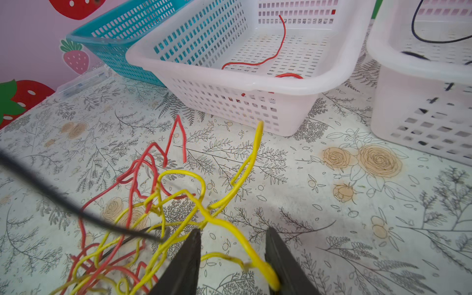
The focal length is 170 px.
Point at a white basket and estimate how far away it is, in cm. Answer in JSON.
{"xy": [217, 32], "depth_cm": 33.1}
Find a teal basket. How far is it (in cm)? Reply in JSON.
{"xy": [141, 13], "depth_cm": 45.2}
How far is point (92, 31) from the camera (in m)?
0.38
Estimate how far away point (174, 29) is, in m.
0.26
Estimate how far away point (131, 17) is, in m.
0.43
